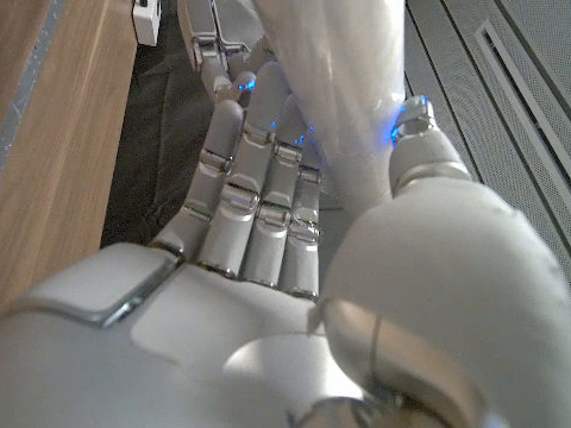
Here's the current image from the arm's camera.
Which of the spot at pixel 8,164 or the spot at pixel 460,48 is the shorter distance from the camera? Answer in a sentence.
Answer: The nearer one is the spot at pixel 8,164.
Which of the spot at pixel 189,107 or the spot at pixel 560,175 is the shorter distance from the camera? Answer in a sentence.
Answer: The nearer one is the spot at pixel 189,107.
Which of the spot at pixel 27,200 or the spot at pixel 468,138 is the shorter distance from the camera? Answer in a sentence.
Answer: The nearer one is the spot at pixel 27,200.
